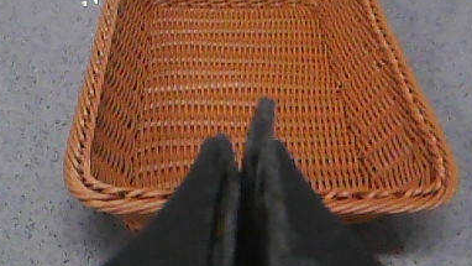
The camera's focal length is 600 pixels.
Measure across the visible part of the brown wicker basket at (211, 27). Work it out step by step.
Physical size ≈ 24.4 cm
Opposite edges: (82, 88), (413, 77)
Size in the image = √((413 - 82)² + (88 - 77)²) = 331 px
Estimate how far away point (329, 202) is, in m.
0.352
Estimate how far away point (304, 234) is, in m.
0.081
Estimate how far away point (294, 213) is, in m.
0.087
